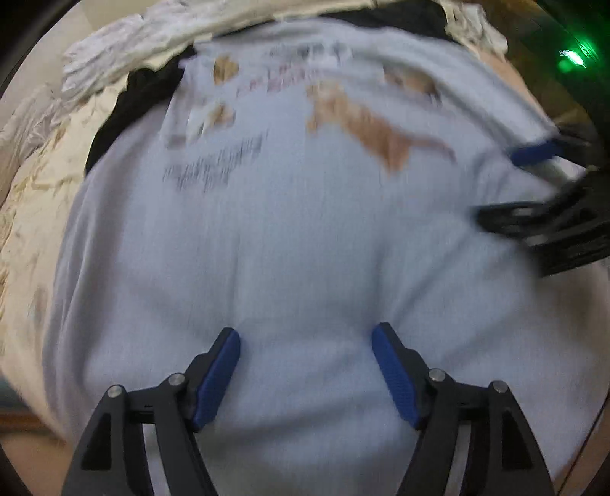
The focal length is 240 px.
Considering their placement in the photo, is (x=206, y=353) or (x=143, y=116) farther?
(x=143, y=116)

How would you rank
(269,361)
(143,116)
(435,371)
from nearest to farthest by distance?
(435,371)
(269,361)
(143,116)

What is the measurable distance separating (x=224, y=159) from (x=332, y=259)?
9.0 cm

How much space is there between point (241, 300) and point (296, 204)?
0.168 feet

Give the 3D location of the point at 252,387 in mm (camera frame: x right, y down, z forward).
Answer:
(-22, 51, 87)

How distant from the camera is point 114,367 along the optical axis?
0.305ft

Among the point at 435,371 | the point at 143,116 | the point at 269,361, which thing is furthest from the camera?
the point at 143,116

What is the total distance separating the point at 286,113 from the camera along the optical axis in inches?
5.19

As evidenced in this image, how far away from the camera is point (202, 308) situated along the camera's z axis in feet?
0.337

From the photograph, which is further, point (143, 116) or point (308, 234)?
point (143, 116)

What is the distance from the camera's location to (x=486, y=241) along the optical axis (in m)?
0.096

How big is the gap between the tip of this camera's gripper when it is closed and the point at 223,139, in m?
0.129

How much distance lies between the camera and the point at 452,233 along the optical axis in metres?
0.100

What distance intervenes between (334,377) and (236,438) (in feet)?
0.166

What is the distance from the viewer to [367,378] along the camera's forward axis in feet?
0.283

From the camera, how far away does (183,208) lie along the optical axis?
0.392 feet

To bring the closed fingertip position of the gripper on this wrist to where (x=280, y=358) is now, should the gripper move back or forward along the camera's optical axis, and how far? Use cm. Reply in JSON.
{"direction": "back", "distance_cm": 3.8}

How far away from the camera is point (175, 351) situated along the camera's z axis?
9.6 centimetres

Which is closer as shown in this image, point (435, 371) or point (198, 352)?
point (435, 371)

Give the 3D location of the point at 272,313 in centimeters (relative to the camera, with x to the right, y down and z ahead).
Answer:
(-1.4, 2.1, 9.8)

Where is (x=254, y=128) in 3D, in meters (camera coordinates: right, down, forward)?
(-0.033, -0.087, 0.131)

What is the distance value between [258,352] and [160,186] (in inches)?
4.81

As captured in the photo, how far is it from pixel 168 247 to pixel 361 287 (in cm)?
10.1

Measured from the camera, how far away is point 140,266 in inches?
4.44

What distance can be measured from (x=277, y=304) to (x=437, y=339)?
72 mm

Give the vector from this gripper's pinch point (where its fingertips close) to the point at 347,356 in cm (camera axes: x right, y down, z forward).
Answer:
(1.7, 0.3, -4.0)

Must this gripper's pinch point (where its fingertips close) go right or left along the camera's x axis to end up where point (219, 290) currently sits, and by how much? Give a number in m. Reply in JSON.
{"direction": "left", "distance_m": 0.040}
